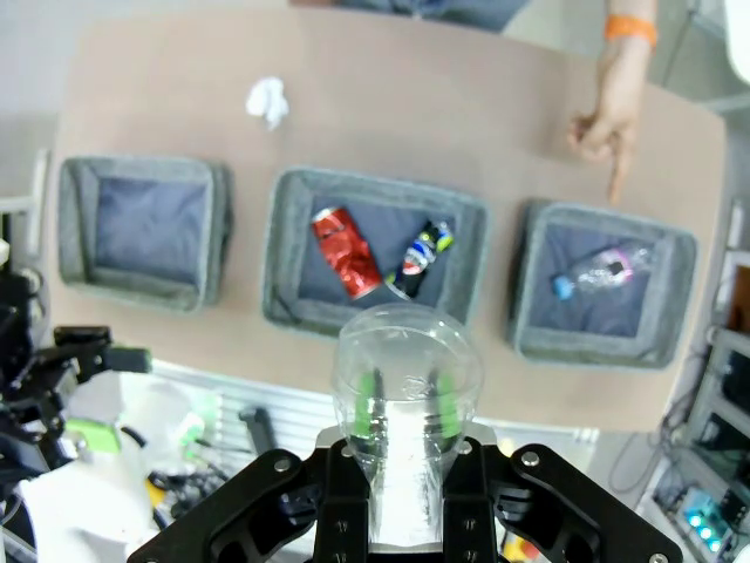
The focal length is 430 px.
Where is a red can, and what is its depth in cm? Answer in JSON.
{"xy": [345, 249], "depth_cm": 58.1}
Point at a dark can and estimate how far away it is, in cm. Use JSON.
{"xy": [436, 237], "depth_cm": 56.3}
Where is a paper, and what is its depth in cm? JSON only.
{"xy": [266, 102], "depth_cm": 55.3}
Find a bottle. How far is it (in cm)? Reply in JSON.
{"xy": [611, 269], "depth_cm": 55.5}
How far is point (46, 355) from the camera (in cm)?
27.7
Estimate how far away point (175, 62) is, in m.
0.577
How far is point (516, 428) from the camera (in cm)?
83.0
